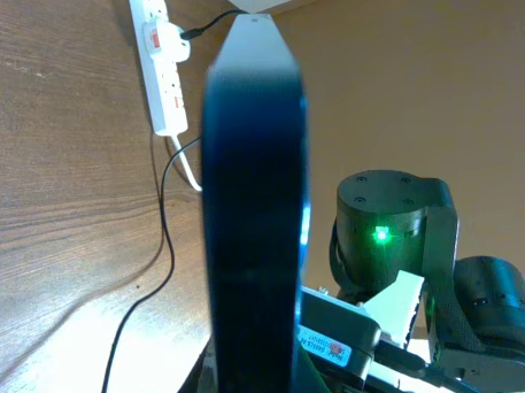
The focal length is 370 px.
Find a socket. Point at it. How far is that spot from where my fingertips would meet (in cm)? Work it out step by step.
Where the fingertips would meet: pixel (253, 339), depth ≈ 9.5 cm
Socket: pixel (160, 74), depth ≈ 52.8 cm
Ahead = object depth - fingertip depth = 52.8 - 9.5 = 43.3 cm
Right of the fingertips ≈ -13.7 cm
Down from the fingertips ≈ -22.3 cm
Distance = sqrt(ahead^2 + right^2 + down^2) = sqrt(43.3^2 + (-13.7)^2 + (-22.3)^2) = 50.6 cm
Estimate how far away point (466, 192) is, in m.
0.777
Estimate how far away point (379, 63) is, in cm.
82.0
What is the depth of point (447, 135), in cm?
78.1
